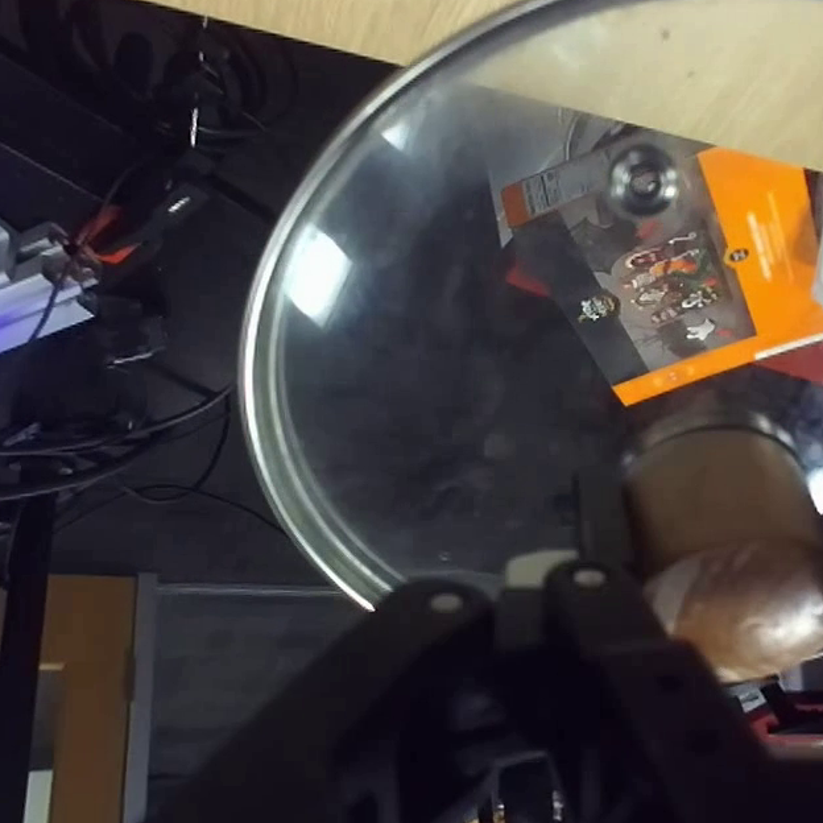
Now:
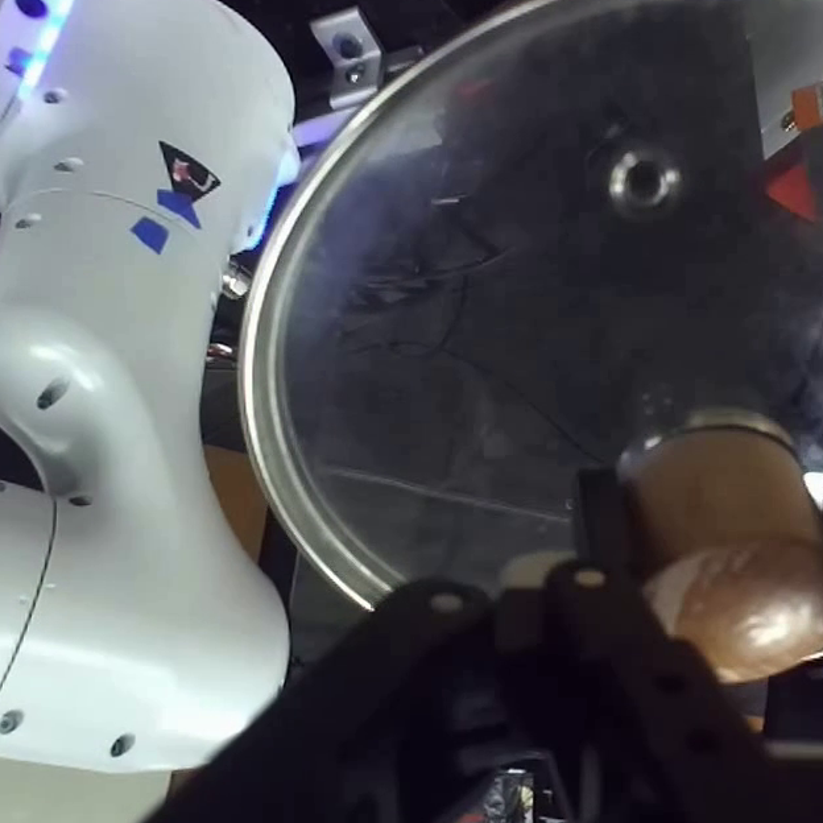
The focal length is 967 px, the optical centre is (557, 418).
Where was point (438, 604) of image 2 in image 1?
on the gripper
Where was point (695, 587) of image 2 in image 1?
moved
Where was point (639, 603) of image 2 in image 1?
on the gripper
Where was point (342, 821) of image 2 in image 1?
on the gripper
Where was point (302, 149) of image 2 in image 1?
out of view
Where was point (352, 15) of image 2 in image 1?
out of view
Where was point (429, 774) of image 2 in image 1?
on the gripper
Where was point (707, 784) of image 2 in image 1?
on the gripper
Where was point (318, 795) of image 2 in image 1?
on the gripper
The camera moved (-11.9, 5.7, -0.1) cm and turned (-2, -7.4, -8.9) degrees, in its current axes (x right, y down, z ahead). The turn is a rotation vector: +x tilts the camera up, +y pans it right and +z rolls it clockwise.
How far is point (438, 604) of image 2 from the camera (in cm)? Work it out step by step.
Match in image 1: it moves with the camera, so can't triangulate
Depth ≈ 11.7 cm
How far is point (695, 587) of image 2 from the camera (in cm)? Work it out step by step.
Match in image 1: it moved, so can't triangulate
Depth ≈ 15.1 cm
